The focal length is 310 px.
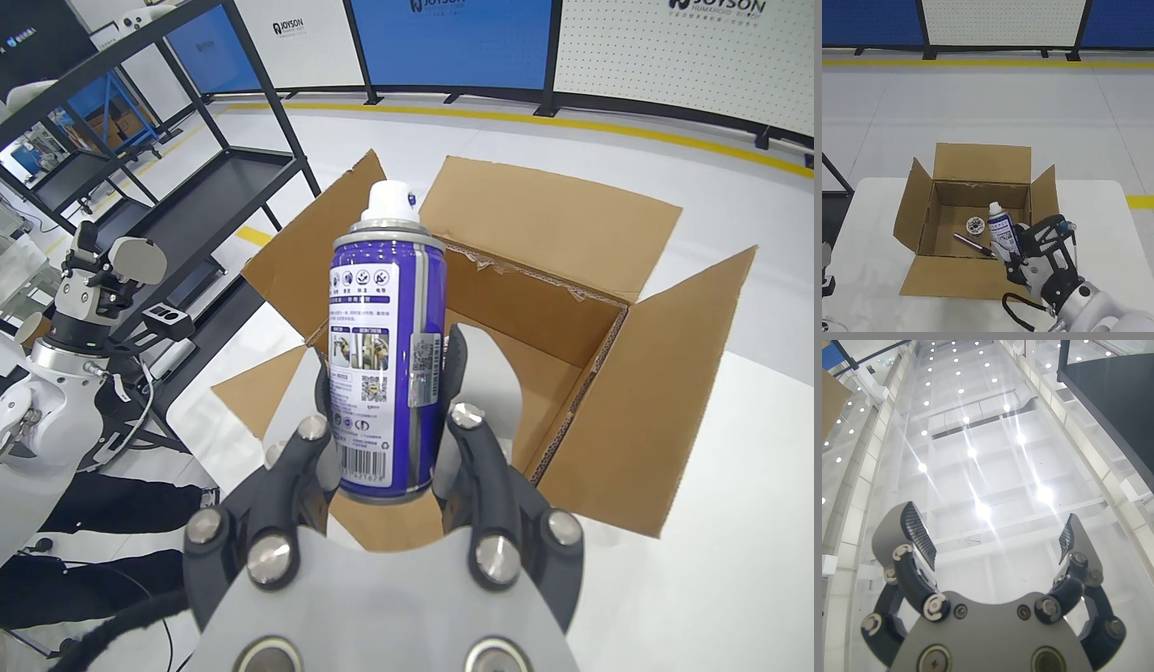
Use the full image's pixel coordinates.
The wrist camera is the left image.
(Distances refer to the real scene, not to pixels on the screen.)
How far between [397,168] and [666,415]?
2.12 m

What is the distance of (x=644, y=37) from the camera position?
137.7 cm

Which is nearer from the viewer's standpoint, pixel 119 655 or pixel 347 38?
pixel 119 655

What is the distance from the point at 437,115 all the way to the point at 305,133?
1.15m

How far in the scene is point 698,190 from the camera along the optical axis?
135.8 cm

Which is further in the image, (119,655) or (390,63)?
(390,63)

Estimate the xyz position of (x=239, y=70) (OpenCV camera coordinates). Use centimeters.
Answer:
(-160.3, -273.3, 285.7)

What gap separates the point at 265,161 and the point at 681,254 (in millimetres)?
1605

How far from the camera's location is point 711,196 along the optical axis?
1321 mm

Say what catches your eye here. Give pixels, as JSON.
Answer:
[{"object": "spray can", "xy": [375, 299]}]

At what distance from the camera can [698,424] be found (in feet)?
0.55

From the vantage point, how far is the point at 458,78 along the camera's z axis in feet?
6.80

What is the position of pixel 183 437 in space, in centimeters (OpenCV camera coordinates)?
(-39.3, 17.8, 55.5)

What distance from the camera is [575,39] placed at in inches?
61.58

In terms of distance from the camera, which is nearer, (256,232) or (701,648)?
(701,648)

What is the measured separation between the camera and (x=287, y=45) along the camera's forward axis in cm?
246.7

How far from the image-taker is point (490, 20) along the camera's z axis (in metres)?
1.68

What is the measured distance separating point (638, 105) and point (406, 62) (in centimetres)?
160.9
